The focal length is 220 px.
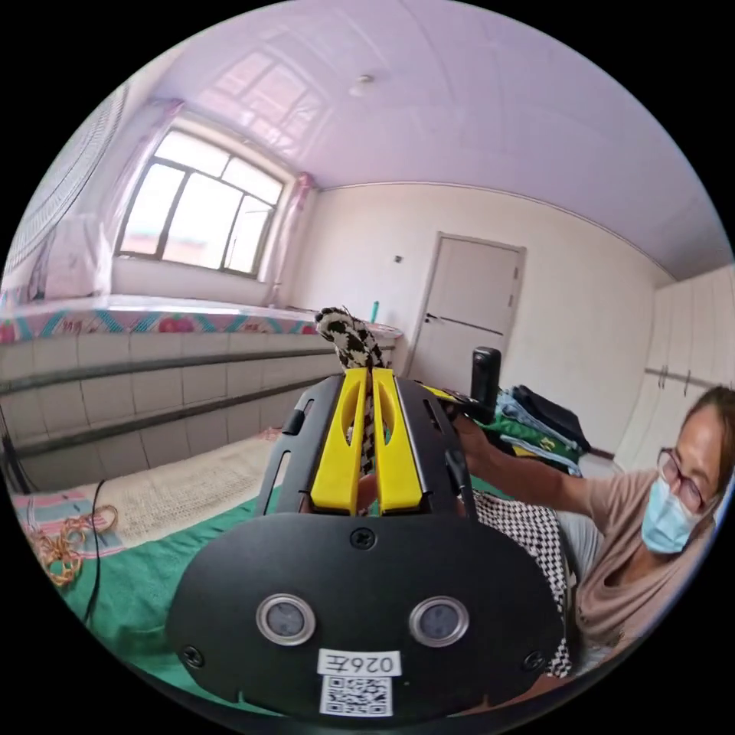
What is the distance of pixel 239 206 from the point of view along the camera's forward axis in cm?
250.0

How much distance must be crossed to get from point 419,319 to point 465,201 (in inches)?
85.65

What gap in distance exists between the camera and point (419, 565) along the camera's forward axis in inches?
1.58

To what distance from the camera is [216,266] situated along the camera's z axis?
2.664m

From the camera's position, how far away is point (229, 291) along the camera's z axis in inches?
117.12

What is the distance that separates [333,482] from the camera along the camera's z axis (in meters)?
0.068

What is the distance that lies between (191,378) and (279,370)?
64.4cm

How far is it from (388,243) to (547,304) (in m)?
2.667

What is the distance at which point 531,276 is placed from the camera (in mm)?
2421

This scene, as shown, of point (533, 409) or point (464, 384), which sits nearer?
point (533, 409)

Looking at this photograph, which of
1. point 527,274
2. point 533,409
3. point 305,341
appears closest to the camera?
point 533,409

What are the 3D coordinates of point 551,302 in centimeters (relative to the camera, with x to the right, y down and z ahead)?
(261.6, -104.1, 234.3)

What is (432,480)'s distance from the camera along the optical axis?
68 millimetres

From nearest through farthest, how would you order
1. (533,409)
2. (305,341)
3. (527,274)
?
(533,409)
(305,341)
(527,274)

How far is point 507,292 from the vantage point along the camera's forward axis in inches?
103.66

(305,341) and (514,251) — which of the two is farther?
(514,251)

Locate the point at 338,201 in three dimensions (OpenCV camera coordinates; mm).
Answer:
(-611, -3404, 3436)

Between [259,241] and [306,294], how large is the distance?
1.359 meters

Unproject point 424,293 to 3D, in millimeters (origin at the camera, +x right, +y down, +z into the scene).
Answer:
(838, -1237, 3110)

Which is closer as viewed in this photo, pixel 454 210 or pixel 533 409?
pixel 533 409

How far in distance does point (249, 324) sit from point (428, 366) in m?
2.637

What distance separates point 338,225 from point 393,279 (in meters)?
1.622

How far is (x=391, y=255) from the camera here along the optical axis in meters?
3.226
